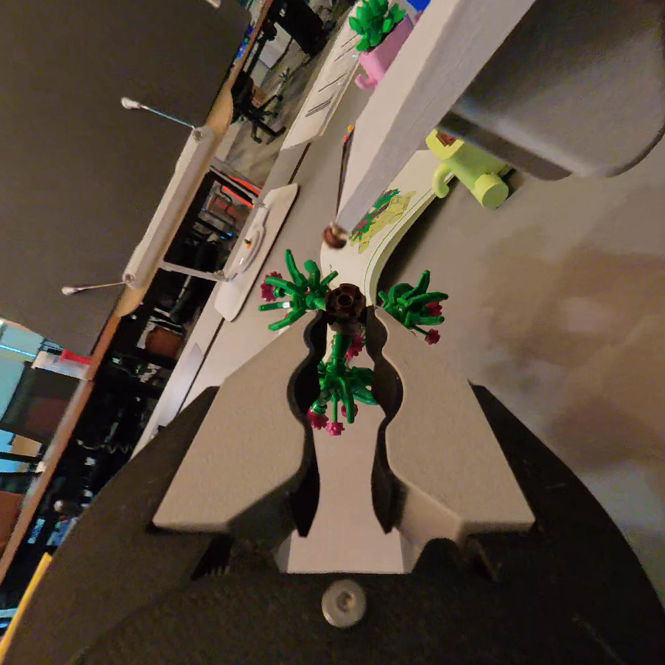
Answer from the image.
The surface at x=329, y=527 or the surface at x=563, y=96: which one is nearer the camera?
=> The surface at x=563, y=96
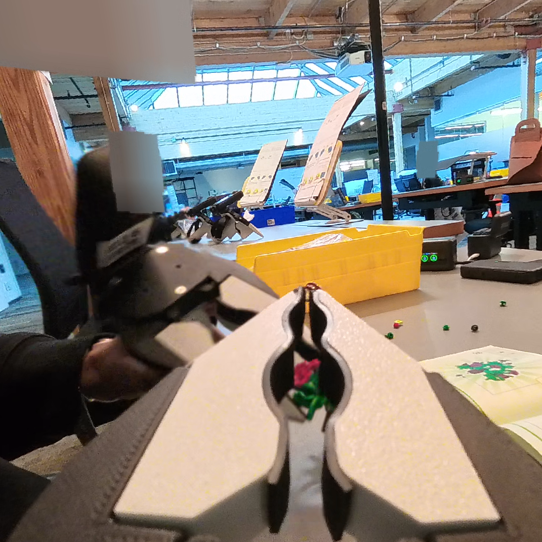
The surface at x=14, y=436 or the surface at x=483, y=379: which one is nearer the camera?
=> The surface at x=483, y=379
